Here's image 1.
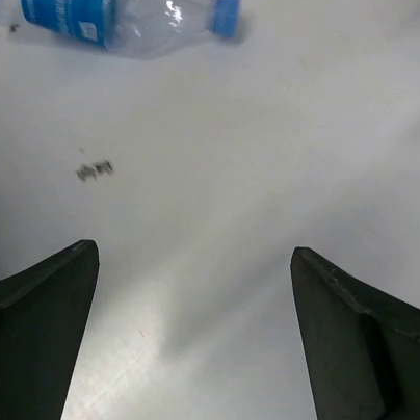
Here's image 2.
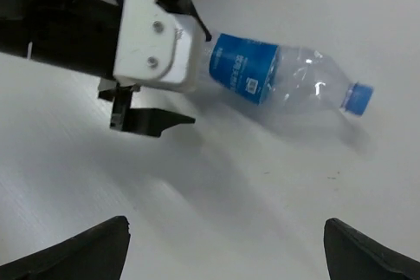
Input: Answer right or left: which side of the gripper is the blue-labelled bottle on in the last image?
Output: Right.
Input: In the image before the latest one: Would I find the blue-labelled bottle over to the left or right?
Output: Left.
